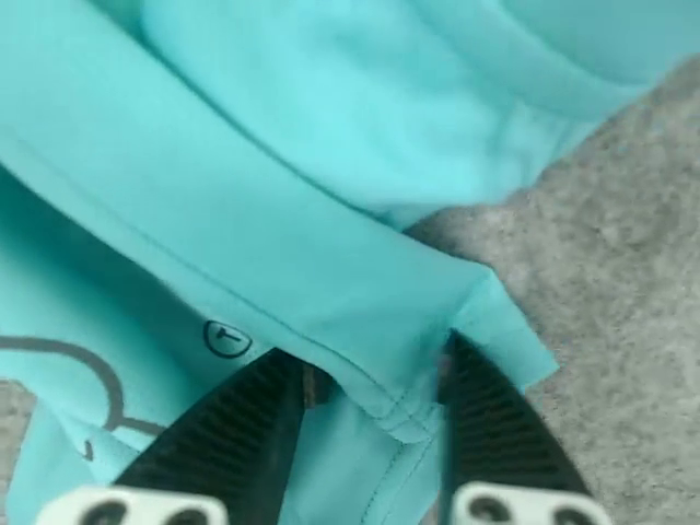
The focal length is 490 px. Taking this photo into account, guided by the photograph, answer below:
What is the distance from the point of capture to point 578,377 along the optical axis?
0.434ft

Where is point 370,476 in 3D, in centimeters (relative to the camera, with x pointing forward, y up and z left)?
(13.6, -5.8, -0.3)

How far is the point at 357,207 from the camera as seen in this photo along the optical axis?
0.106 meters

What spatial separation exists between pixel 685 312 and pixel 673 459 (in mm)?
52

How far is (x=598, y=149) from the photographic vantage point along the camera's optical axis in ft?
0.350

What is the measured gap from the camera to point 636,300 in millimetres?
123

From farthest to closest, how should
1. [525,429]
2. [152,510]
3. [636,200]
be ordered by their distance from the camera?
[636,200]
[525,429]
[152,510]

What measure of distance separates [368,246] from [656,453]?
11.0cm

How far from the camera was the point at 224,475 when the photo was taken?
0.276ft

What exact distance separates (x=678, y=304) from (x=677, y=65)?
0.058 m

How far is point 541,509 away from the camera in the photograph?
7.2cm

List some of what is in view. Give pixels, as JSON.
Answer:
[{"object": "teal shirt", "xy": [275, 219]}]

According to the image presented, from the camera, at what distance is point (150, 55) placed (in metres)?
0.091

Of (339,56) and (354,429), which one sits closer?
(339,56)

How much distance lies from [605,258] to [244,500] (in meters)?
0.094

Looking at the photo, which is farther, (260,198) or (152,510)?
(260,198)

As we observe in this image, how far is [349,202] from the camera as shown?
105mm

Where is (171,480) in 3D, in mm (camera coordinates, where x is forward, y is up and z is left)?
(80, -35, 31)
